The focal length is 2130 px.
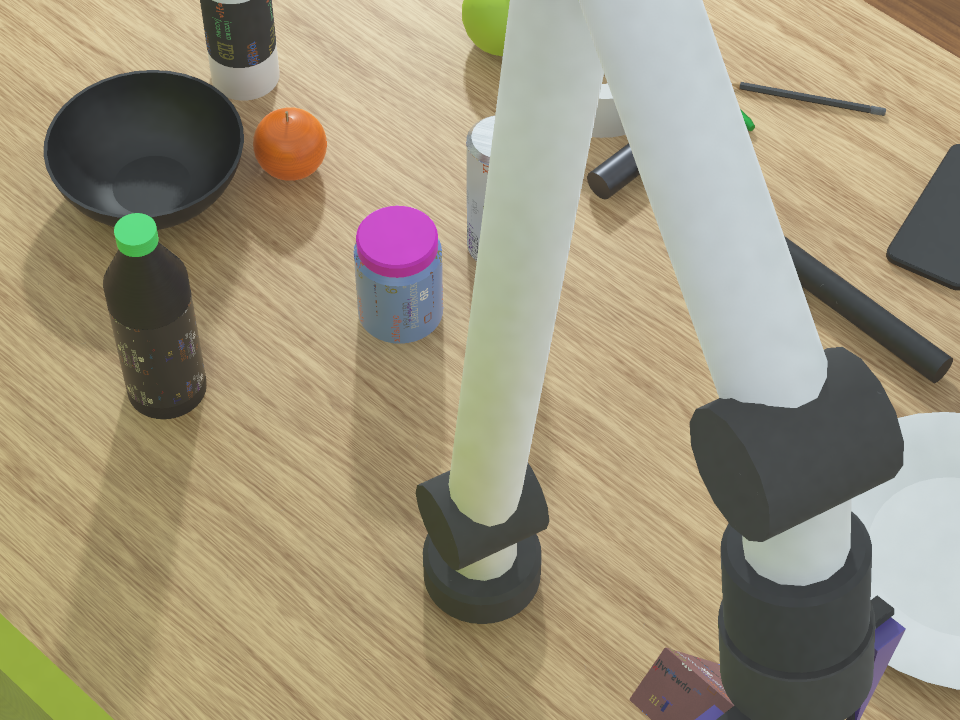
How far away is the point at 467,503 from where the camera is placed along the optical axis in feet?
4.738

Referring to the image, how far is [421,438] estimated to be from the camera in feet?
5.397

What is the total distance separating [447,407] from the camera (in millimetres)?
1663

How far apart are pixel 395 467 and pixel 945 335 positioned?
454mm

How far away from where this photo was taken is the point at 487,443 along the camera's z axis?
135.9cm

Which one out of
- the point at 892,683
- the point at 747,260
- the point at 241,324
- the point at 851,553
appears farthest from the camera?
the point at 241,324

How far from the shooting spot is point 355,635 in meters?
1.542

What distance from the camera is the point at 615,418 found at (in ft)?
5.434

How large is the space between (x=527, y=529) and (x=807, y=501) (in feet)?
1.849

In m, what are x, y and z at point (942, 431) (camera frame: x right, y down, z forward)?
(0.353, 0.055, 1.631)

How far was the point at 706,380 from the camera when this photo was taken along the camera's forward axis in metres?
1.678

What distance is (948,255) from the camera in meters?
1.743

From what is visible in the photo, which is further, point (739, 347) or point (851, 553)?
point (851, 553)

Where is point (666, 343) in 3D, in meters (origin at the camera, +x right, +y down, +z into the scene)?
(0.149, -0.013, 1.700)

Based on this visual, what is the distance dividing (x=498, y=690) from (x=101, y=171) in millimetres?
588

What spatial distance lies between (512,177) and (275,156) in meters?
0.688

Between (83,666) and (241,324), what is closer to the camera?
(83,666)
